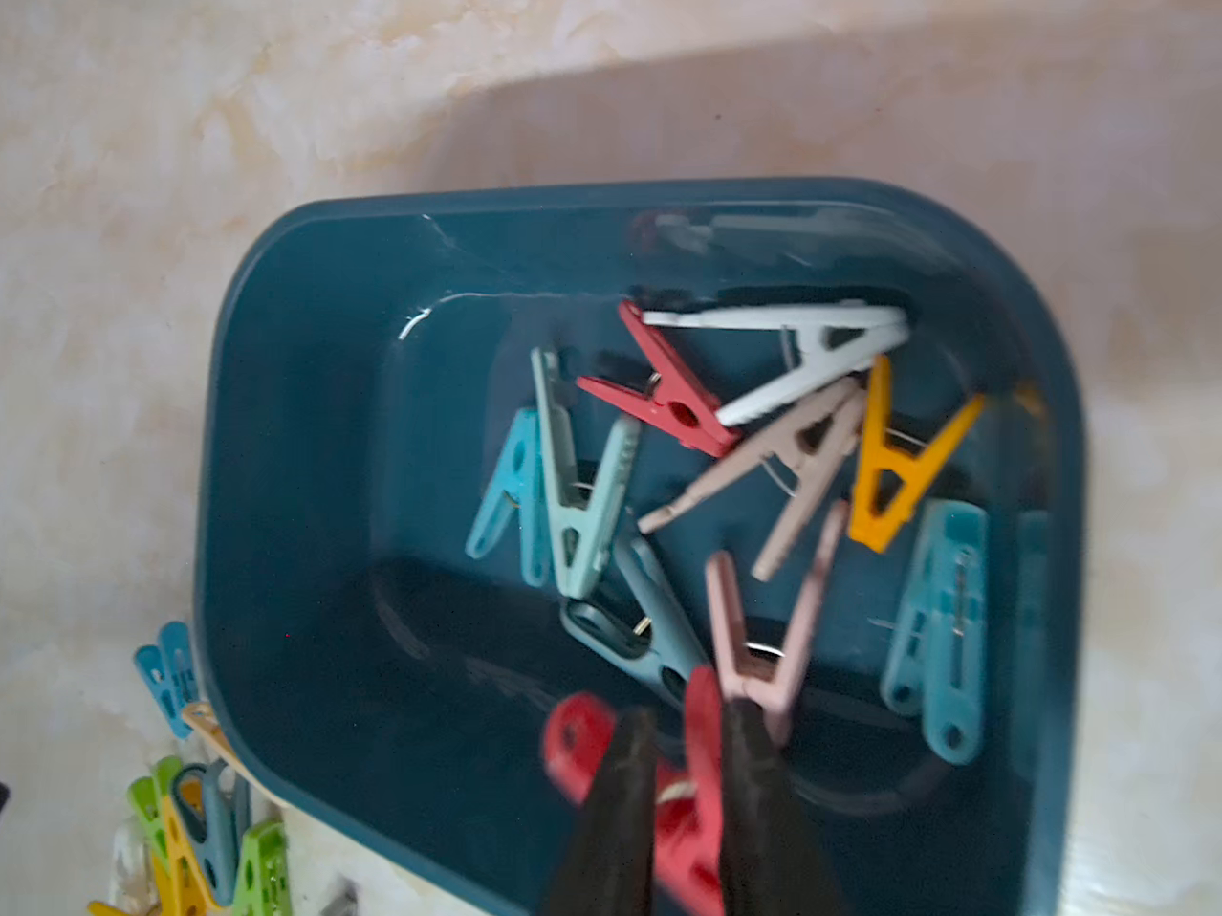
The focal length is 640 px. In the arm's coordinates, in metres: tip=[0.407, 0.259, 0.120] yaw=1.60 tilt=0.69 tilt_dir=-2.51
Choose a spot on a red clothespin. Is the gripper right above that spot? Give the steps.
Red clothespin: pixel (682, 407)
Where the gripper would land: (844, 601)
Gap right in the picture: about -0.048 m
Gap up in the picture: about 0.052 m
Picture right, in the arm's axes = (cos(yaw), sin(yaw)) = (cos(1.60), sin(1.60)) = (-0.029, 1.000)
Picture up, in the arm's axes = (-sin(yaw), cos(yaw)) = (-1.000, -0.029)
Move = gap right * picture right + gap up * picture up = -0.048 * (-0.029, 1.000) + 0.052 * (-1.000, -0.029) = (-0.051, -0.050) m
Goal = tip + move = (0.407, 0.259) + (-0.051, -0.050) = (0.356, 0.209) m
Distance to move = sqrt((-0.051)^2 + (-0.050)^2) = 0.071 m
Lined up (within 0.02 m)? 0.071 >= 0.02, so no
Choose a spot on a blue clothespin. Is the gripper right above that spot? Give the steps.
Blue clothespin: pixel (936, 646)
Where the gripper would land: (844, 601)
Gap right in the picture: about 0.026 m
Gap up in the picture: about -0.004 m
Picture right, in the arm's axes = (cos(yaw), sin(yaw)) = (cos(1.60), sin(1.60)) = (-0.029, 1.000)
Picture up, in the arm's axes = (-sin(yaw), cos(yaw)) = (-1.000, -0.029)
Move = gap right * picture right + gap up * picture up = 0.026 * (-0.029, 1.000) + (-0.004) * (-1.000, -0.029) = (0.003, 0.026) m
Goal = tip + move = (0.407, 0.259) + (0.003, 0.026) = (0.410, 0.285) m
Distance to move = sqrt(0.003^2 + 0.026^2) = 0.026 m
Lined up (within 0.02 m)? 0.026 >= 0.02, so no
